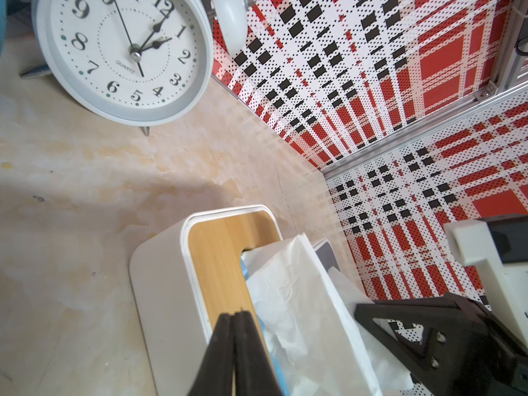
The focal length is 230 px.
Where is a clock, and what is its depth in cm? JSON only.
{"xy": [129, 51], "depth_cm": 15.1}
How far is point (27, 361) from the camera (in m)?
0.108
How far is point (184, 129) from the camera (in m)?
0.268
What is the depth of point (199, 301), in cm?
12.2
